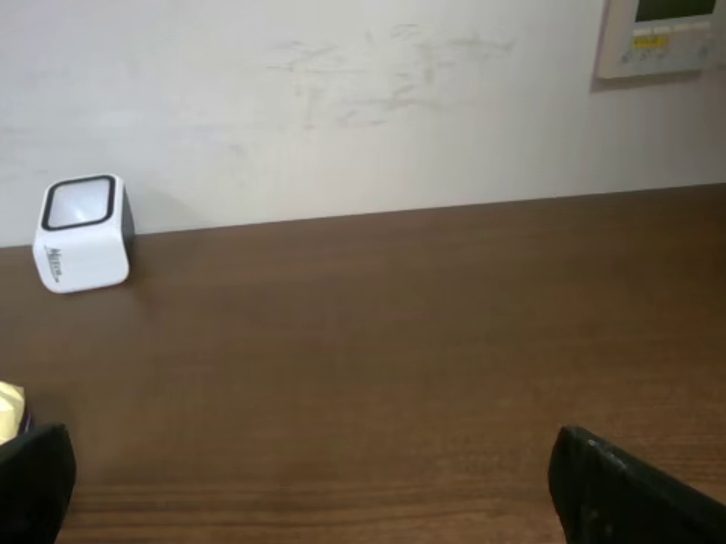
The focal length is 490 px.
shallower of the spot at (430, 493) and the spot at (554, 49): The spot at (430, 493).
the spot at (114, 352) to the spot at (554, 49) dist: 0.56 m.
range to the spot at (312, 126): 0.58 m.
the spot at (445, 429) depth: 0.32 m.
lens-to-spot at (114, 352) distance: 0.40 m.
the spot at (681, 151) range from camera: 0.65 m.
